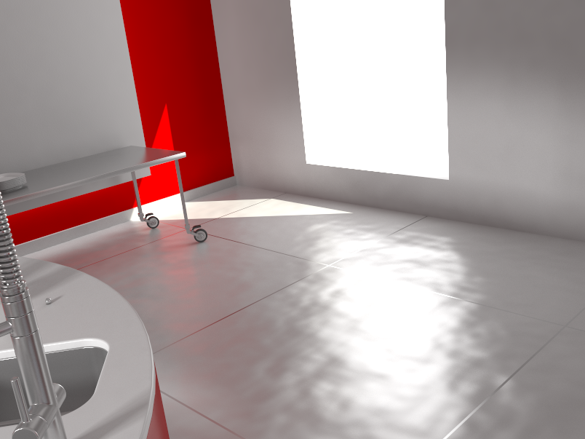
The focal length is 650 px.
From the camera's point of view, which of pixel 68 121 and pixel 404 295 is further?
pixel 68 121

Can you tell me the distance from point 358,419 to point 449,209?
96.7 inches

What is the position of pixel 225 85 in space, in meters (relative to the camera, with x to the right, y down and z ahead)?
(-0.62, -1.24, 6.00)

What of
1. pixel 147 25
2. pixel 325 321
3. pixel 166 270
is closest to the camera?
pixel 325 321

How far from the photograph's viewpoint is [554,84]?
3863 mm

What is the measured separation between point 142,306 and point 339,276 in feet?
3.88

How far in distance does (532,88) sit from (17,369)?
346 cm

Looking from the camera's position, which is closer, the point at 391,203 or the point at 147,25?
the point at 391,203

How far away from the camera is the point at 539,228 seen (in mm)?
4193

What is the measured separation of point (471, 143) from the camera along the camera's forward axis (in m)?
4.37

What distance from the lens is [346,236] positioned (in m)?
4.55

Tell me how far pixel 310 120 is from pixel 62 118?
1.99m

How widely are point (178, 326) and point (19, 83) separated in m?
2.18

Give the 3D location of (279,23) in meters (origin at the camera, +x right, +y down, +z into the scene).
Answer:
(-0.11, -1.60, 5.30)

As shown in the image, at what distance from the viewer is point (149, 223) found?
519 cm

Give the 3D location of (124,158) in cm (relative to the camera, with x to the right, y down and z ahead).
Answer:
(-119, -43, 457)

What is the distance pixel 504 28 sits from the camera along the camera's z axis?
3.98 meters

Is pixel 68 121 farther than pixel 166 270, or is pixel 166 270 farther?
pixel 68 121

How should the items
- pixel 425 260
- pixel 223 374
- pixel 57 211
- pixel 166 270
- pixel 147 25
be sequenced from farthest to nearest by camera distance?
pixel 147 25 > pixel 57 211 > pixel 166 270 > pixel 425 260 > pixel 223 374

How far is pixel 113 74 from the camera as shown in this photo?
4.92 m

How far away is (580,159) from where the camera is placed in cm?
388

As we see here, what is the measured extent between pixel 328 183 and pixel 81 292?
382 cm

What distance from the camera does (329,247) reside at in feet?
14.4
